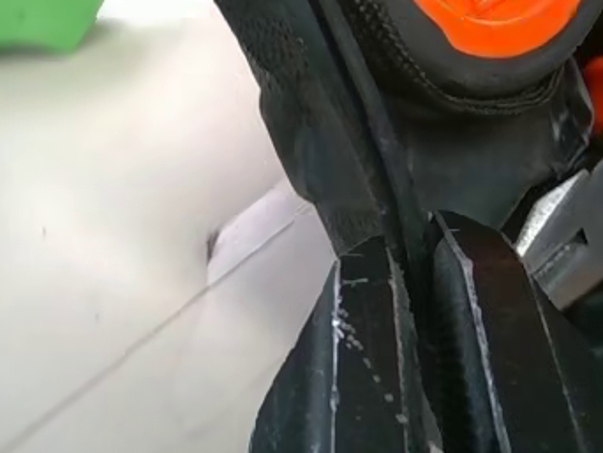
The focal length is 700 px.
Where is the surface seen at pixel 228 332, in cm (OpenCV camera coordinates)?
(-2.0, 2.9, 19.3)

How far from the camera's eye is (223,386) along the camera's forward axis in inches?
7.14

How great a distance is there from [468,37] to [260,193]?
14.4 cm

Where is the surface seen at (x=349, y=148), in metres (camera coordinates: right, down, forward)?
(0.007, -0.010, 0.094)

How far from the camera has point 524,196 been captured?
115mm

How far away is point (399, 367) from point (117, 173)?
0.209 meters

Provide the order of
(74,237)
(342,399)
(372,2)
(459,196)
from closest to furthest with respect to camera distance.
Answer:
(342,399), (372,2), (459,196), (74,237)

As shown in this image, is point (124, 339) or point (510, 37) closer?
point (510, 37)

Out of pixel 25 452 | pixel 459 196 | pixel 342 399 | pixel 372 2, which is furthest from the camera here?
pixel 25 452

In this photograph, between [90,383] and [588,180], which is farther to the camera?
[90,383]

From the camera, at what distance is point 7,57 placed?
370mm

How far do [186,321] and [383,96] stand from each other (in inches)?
4.77

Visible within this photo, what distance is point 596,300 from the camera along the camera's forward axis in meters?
0.125

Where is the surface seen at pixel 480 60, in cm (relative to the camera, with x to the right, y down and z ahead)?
(2.4, -2.3, 9.3)

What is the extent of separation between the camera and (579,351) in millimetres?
66

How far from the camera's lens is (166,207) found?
23.6cm

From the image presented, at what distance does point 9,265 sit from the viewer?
234mm

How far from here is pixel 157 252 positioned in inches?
8.73

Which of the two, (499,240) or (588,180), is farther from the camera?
(588,180)

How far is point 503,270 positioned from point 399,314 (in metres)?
0.014

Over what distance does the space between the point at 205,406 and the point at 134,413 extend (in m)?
0.019

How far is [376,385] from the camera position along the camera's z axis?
63mm
